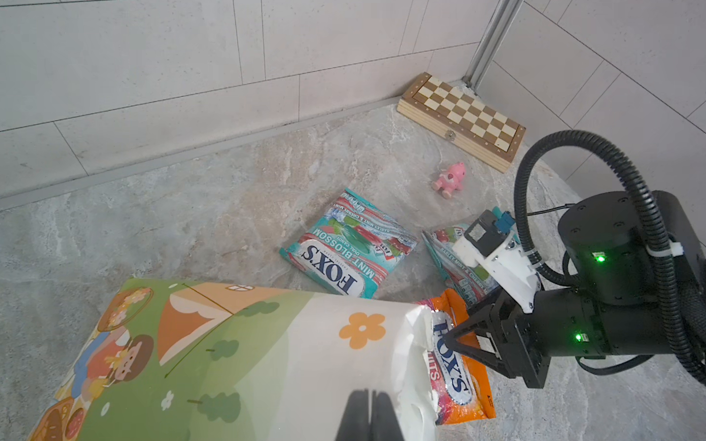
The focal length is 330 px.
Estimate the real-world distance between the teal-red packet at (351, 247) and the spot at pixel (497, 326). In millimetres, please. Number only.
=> 210
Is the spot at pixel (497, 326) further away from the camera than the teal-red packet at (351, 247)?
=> no
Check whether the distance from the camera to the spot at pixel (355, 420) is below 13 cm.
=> yes
